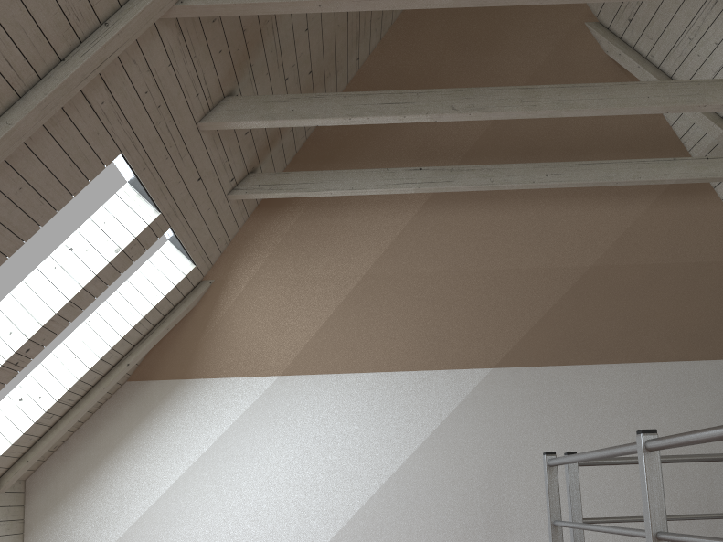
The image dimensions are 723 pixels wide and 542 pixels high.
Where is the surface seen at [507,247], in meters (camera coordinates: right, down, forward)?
(0.64, -0.10, 3.57)

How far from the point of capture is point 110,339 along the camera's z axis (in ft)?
10.8

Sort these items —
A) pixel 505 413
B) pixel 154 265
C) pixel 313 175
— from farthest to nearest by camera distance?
pixel 505 413
pixel 154 265
pixel 313 175

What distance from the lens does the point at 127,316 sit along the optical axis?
10.9ft

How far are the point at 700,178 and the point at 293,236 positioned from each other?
5.40ft

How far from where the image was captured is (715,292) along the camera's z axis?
3685 mm

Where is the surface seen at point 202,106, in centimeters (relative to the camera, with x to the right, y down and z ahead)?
(-48, -50, 250)

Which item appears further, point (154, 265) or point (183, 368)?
point (183, 368)

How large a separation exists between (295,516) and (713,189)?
2.32 meters

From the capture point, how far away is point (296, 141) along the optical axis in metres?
3.30

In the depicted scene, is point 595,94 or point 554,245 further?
point 554,245

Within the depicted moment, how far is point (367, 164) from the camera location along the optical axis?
3.42m

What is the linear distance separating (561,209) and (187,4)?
204cm

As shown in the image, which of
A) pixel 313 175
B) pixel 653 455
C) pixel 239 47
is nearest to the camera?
pixel 653 455

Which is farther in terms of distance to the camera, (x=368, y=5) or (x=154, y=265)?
(x=154, y=265)

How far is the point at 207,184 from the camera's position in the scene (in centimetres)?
292

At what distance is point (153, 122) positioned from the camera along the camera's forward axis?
2.33 meters

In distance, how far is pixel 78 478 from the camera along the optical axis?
3.61 m

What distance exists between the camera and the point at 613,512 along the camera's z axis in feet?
11.8

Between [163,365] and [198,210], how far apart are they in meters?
1.00

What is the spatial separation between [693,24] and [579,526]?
6.14ft

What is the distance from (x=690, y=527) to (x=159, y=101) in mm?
2936

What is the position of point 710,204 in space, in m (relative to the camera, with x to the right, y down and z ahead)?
(1.50, -0.28, 3.54)
